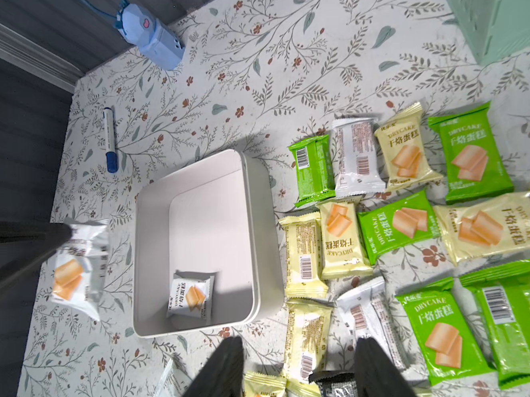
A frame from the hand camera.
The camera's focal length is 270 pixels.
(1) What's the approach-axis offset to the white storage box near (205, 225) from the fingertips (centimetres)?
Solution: 26.8
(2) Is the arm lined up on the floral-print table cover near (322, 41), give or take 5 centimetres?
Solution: No.
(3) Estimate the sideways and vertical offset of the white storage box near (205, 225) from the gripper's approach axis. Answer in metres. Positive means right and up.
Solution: (-0.142, -0.119)
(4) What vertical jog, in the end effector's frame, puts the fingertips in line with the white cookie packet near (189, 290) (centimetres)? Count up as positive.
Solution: -17.4
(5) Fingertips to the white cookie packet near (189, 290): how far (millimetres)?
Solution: 309
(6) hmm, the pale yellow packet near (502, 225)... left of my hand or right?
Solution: right
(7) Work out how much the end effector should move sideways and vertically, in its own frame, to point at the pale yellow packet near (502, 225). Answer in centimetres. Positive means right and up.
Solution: (17.3, -3.5)
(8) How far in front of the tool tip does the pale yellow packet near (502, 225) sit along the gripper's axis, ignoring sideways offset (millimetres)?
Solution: 136
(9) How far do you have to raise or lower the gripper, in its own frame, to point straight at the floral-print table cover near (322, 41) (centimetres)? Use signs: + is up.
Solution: 10.4
